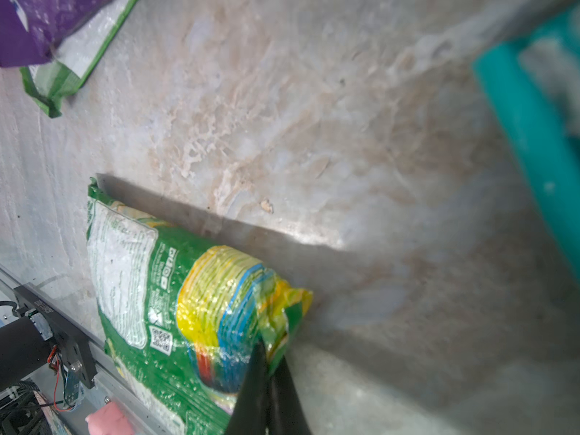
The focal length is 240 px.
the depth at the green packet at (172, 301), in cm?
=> Around 9.6 centimetres
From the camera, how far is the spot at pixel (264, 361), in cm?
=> Around 7.9 centimetres
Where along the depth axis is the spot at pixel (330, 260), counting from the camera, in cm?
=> Around 9.0 centimetres
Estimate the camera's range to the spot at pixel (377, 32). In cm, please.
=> Around 6.6 centimetres
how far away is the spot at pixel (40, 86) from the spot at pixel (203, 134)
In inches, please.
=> Around 4.3 inches
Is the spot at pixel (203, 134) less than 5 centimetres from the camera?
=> No
